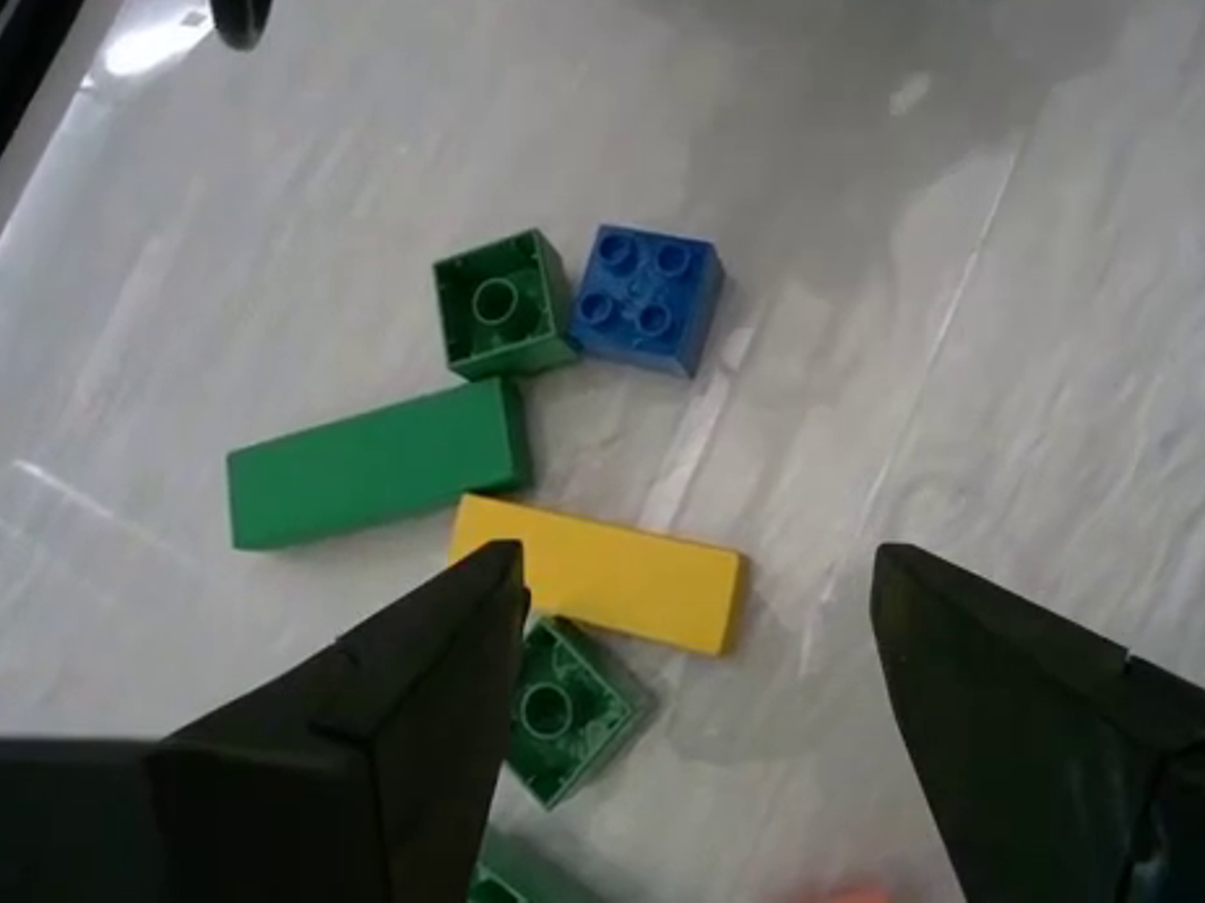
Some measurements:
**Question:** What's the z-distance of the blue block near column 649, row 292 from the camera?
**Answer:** The camera is 0.217 m from the blue block near column 649, row 292.

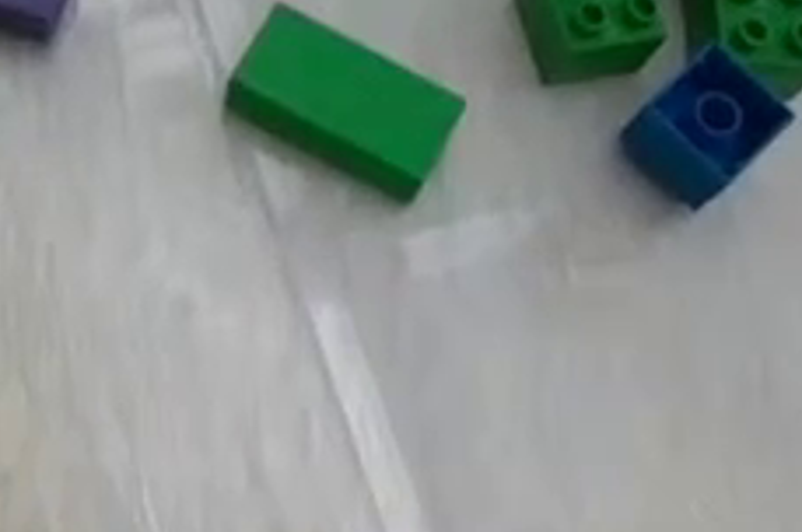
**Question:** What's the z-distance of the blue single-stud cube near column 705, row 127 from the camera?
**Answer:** The camera is 0.313 m from the blue single-stud cube near column 705, row 127.

